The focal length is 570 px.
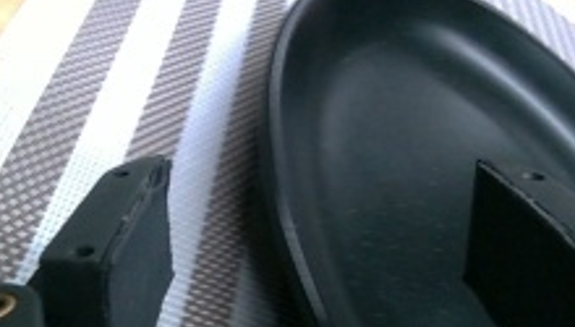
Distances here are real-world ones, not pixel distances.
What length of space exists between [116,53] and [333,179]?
0.070 meters

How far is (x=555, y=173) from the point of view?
0.758 ft

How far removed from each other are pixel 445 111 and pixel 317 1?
0.248ft

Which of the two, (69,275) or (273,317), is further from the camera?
(273,317)

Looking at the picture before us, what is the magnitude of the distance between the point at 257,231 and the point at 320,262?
0.018 metres

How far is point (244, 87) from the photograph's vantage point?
171 mm

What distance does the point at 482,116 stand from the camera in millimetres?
225

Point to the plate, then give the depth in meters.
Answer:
(424, 116), 0.207 meters

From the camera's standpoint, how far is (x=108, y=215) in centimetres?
7.7

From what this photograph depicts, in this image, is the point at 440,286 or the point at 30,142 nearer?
the point at 30,142

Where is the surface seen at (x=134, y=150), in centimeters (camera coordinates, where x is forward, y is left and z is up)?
(13.7, 3.7, 0.3)

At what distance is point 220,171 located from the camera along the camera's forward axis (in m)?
0.149

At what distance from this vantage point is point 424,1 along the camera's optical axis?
0.212 meters

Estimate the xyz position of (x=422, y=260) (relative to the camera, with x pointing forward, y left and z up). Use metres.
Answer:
(0.169, -0.040, -0.029)

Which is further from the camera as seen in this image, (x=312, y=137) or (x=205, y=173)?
(x=312, y=137)

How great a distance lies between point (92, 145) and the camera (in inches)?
5.19

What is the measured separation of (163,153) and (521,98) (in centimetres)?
16.0

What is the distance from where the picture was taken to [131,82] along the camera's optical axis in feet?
0.487

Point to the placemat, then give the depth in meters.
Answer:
(111,51), 0.150 meters
